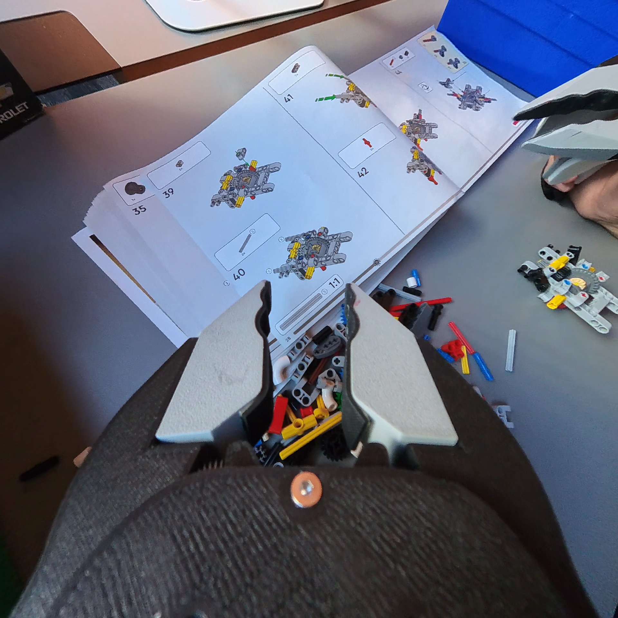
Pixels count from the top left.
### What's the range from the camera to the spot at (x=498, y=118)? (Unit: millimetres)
It's about 330 mm away.

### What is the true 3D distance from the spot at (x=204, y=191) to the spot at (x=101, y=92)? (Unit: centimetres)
My estimate is 14.6 cm.

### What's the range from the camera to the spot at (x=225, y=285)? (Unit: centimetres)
Maybe 20.1 cm.

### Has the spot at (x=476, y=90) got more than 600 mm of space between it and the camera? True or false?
false

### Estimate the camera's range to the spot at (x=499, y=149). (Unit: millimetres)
Maybe 310 mm.

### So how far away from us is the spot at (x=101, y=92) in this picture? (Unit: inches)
The spot at (x=101, y=92) sits about 9.4 in away.

